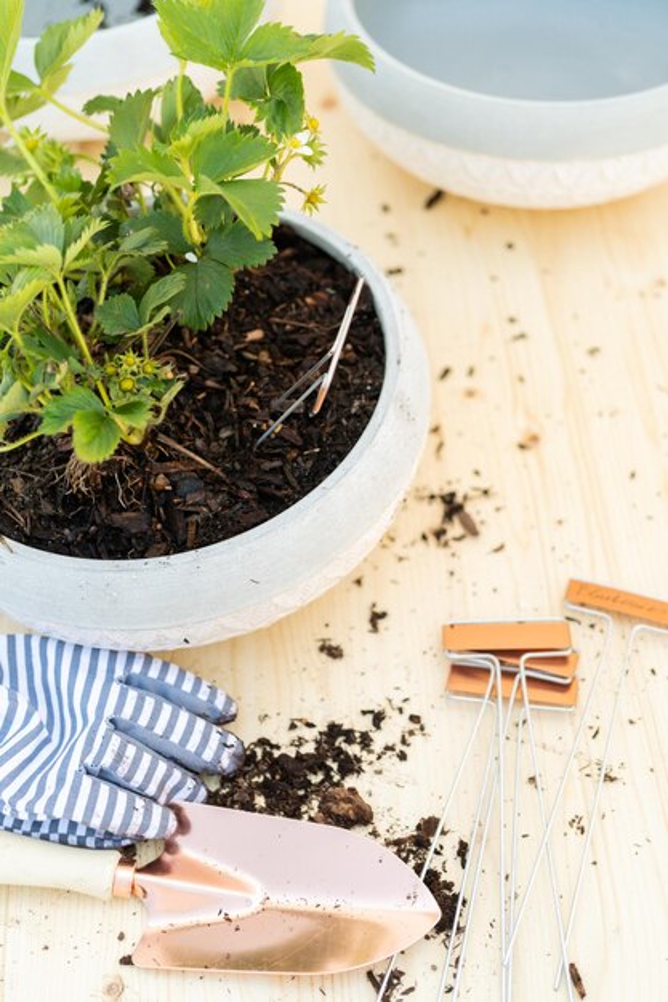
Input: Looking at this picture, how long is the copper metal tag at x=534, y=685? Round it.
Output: 6 centimeters
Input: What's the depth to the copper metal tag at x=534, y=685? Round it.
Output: 88 centimeters
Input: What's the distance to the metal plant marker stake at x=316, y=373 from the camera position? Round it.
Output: 87 centimeters
